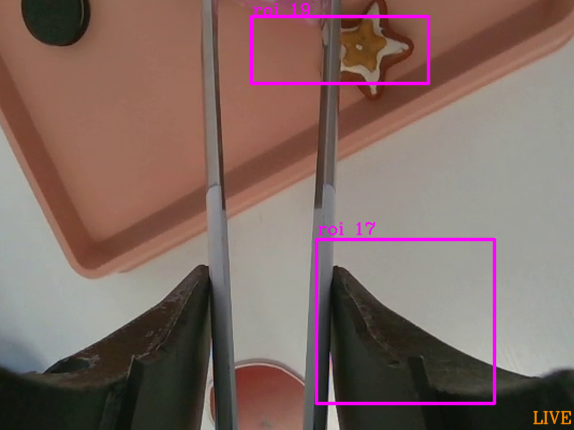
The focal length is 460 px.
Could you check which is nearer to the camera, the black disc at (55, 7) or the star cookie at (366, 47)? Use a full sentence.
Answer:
Between the black disc at (55, 7) and the star cookie at (366, 47), the lens is nearest to the star cookie.
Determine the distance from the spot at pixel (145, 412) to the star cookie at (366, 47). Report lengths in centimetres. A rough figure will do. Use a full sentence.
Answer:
The 3D distance between the spot at pixel (145, 412) and the star cookie at (366, 47) comes to 23 cm.
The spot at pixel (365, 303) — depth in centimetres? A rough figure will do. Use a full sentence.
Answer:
The spot at pixel (365, 303) lies at roughly 11 cm from the camera.
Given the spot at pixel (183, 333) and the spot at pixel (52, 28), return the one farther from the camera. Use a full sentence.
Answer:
Measured from the camera, the farther of the spot at pixel (183, 333) and the spot at pixel (52, 28) is the spot at pixel (52, 28).
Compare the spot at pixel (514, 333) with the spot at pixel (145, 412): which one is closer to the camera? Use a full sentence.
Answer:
Between the spot at pixel (514, 333) and the spot at pixel (145, 412), the one that comes first in depth is the spot at pixel (145, 412).
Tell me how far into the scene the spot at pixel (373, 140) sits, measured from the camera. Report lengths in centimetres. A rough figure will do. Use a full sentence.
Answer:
In camera coordinates, the spot at pixel (373, 140) has a depth of 29 cm.
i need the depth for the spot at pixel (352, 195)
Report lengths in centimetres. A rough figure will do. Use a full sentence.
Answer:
The spot at pixel (352, 195) appears at a camera distance of 30 cm.
